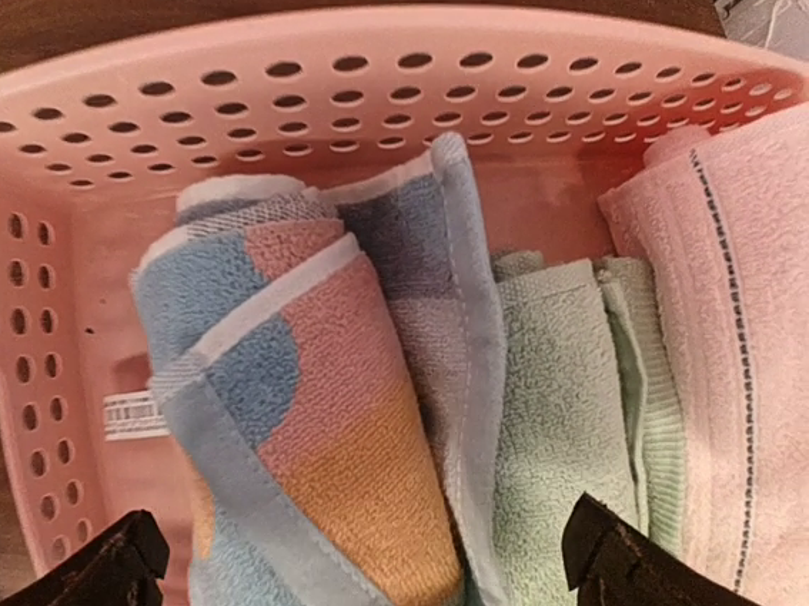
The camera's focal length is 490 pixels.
If the robot picked up the towel at (x=562, y=449), it would carry it to the small white tag by moving it to the left in the frame.
Best lateral move for the gripper to line up with the pink basket at (x=40, y=176): left.
Vertical direction in the photo, the pink basket at (x=40, y=176) to the towel at (x=562, y=449): down.
